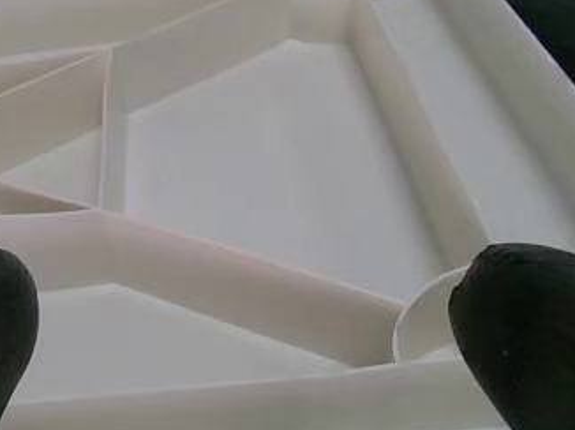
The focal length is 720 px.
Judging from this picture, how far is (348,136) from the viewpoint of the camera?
0.297 meters

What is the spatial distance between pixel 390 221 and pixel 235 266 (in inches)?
2.59

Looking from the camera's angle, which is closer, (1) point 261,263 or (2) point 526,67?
(1) point 261,263

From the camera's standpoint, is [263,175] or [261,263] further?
[263,175]

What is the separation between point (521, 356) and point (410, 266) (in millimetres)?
148

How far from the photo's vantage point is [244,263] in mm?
215

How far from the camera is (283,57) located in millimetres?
350

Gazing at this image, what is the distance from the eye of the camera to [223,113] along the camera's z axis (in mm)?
317

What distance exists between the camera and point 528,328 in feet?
0.292

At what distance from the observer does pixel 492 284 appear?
97 millimetres

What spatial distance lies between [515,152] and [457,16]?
10.2cm

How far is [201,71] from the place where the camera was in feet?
1.100

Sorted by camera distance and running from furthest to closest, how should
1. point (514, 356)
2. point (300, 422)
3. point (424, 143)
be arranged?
point (424, 143) → point (300, 422) → point (514, 356)

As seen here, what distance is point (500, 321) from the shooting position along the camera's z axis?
9.5cm

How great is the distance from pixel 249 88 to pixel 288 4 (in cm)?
5.5

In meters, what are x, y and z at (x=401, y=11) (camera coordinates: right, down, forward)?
(0.056, -0.102, 0.369)

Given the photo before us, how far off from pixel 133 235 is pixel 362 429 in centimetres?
9.4

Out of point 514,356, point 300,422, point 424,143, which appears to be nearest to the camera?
point 514,356

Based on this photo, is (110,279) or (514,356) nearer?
(514,356)

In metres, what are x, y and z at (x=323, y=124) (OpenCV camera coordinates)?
(0.015, -0.038, 0.306)

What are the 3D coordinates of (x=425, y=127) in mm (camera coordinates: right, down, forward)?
(49, -31, 266)

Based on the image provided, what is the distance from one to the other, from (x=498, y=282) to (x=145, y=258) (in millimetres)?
154

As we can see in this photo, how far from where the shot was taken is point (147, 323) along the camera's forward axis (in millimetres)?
226
